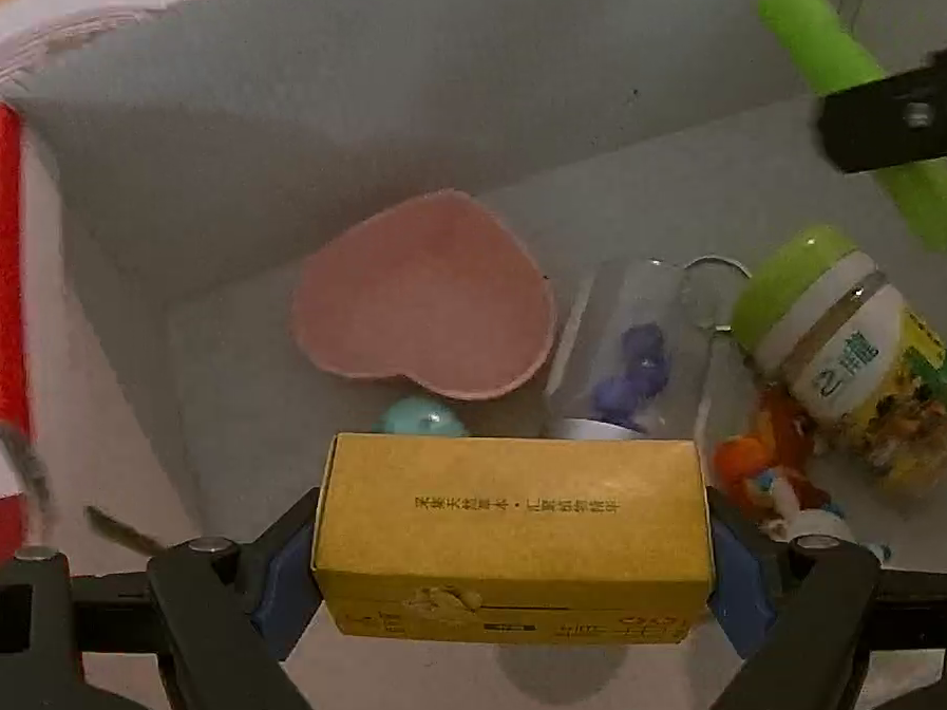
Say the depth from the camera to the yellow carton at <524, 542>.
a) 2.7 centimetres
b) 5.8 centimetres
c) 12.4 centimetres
c) 12.4 centimetres

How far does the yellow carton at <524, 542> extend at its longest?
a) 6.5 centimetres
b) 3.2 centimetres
a) 6.5 centimetres

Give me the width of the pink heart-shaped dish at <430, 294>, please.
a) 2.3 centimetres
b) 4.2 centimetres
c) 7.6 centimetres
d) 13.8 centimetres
c) 7.6 centimetres

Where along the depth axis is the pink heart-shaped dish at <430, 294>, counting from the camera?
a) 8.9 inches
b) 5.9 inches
a) 8.9 inches

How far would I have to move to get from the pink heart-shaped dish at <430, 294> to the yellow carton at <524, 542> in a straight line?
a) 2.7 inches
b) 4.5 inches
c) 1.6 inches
b) 4.5 inches

